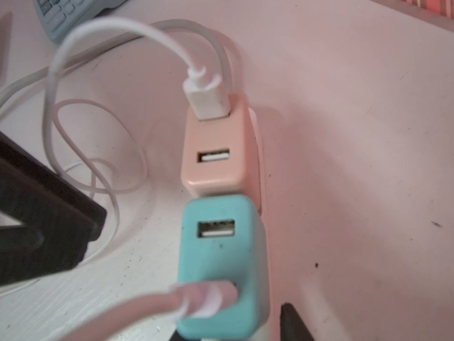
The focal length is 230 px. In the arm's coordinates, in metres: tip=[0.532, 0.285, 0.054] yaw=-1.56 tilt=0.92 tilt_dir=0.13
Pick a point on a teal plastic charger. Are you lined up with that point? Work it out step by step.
Teal plastic charger: at (221, 264)
Where the gripper would land if lowered vertically: (244, 316)
Error right in the image ≈ -0.003 m
Error up in the image ≈ 0.015 m
Image right, in the arm's axes = (cos(yaw), sin(yaw)) = (cos(-1.56), sin(-1.56)) = (0.011, -1.000)
Image up, in the arm's axes = (-sin(yaw), cos(yaw)) = (1.000, 0.011)
Move = error right * image right + error up * image up = -0.003 * (0.011, -1.000) + 0.015 * (1.000, 0.011) = (0.015, 0.003) m
Goal = tip + move = (0.532, 0.285) + (0.015, 0.003) = (0.547, 0.288) m
Distance to move = sqrt(0.015^2 + 0.003^2) = 0.015 m
Lined up (within 0.02 m)? 0.015 < 0.02, so yes
